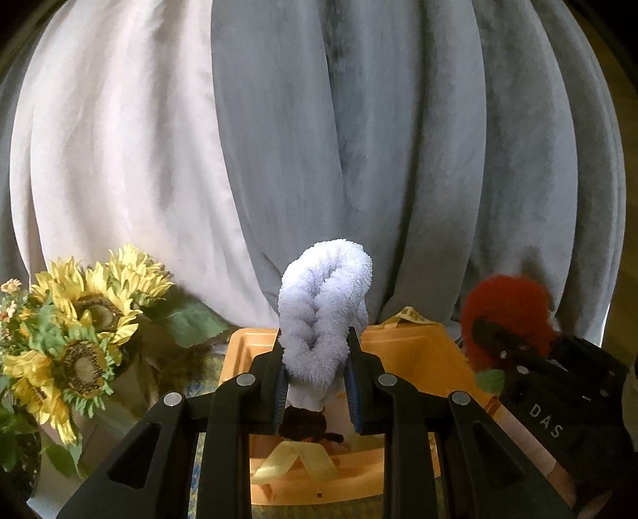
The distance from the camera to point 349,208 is 272 mm.
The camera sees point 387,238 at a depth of 302 mm.
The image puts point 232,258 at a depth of 355 mm.
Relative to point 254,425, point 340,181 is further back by 186 mm.
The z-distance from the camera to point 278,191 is 253 mm.
